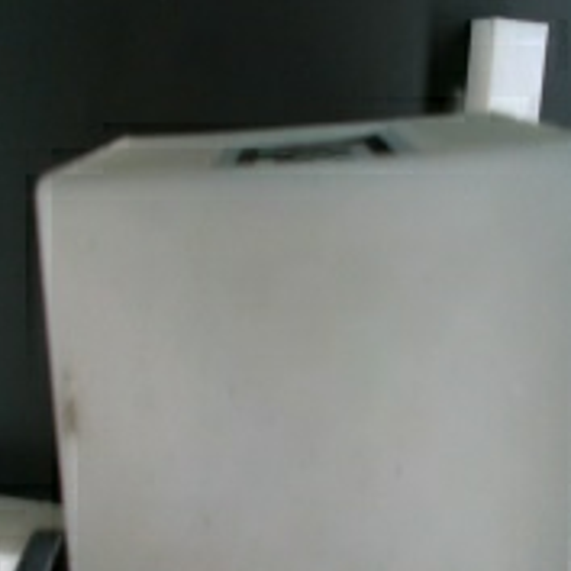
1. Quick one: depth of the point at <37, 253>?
Its depth is about 9.8 inches.
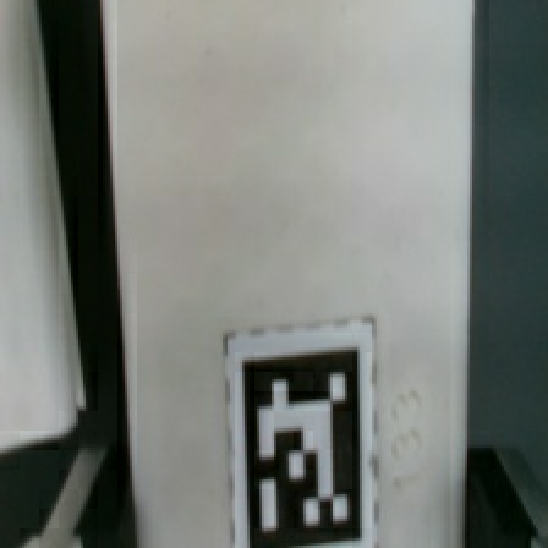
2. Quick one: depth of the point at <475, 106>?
Its depth is about 5.0 inches.
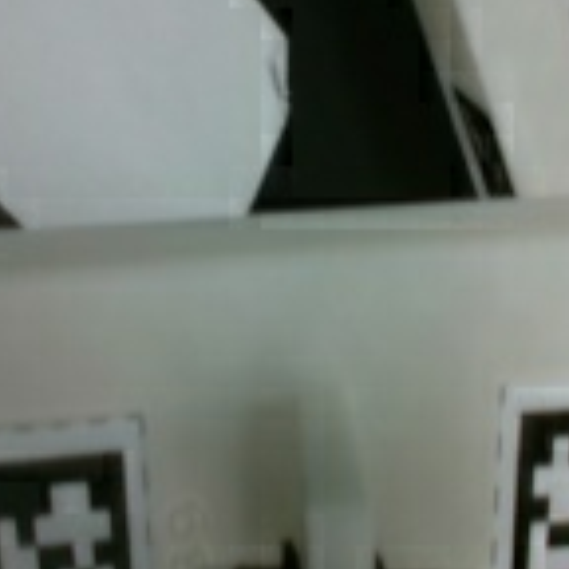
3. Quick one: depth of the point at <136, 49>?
Its depth is about 5.2 inches.
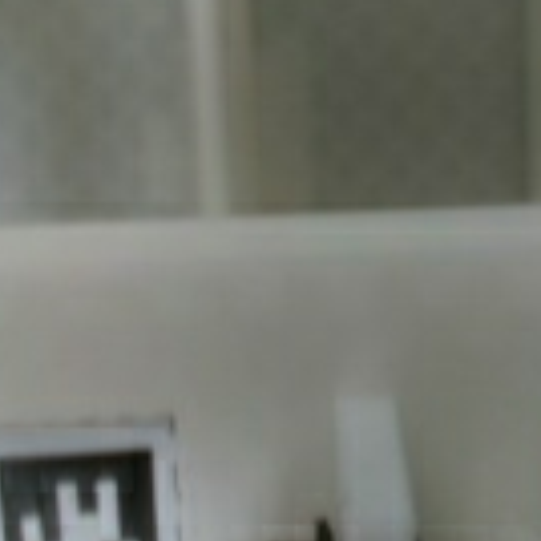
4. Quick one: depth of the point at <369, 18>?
Its depth is about 5.3 inches.
